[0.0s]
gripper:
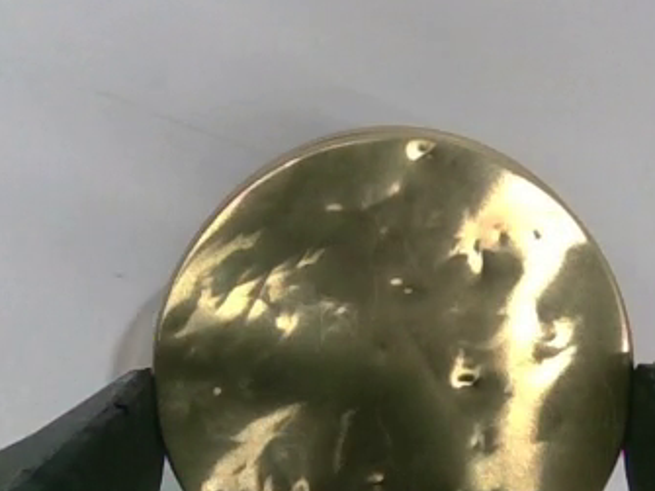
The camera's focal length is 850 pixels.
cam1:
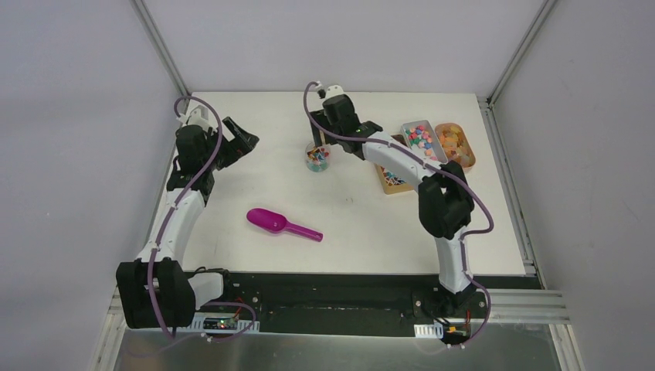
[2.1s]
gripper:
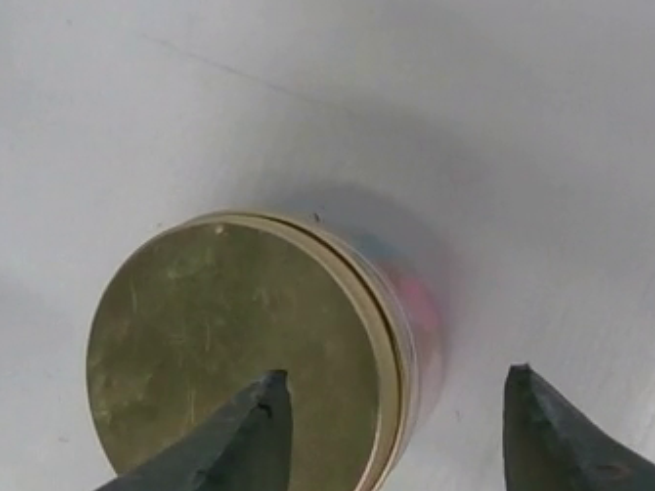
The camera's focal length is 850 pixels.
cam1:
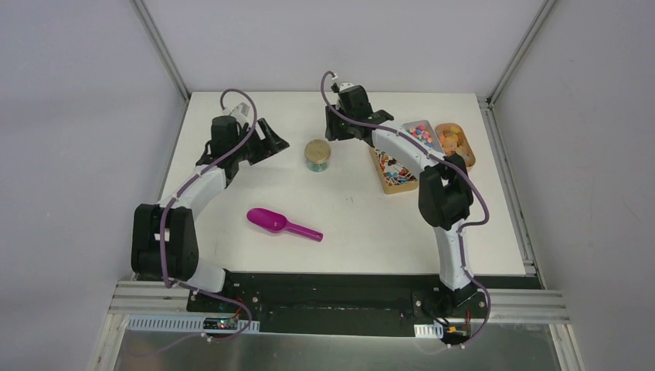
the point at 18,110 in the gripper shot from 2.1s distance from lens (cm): 30.7
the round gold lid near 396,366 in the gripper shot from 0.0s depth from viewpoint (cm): 13.7
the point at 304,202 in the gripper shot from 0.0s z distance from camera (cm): 13.9
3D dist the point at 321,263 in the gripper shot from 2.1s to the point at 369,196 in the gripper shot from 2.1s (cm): 7.3
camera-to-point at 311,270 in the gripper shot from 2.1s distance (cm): 19.9
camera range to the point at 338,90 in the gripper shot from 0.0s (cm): 29.8
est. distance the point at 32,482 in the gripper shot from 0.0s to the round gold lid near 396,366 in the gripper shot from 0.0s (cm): 6.1
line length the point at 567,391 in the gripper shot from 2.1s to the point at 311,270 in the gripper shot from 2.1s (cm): 9.7
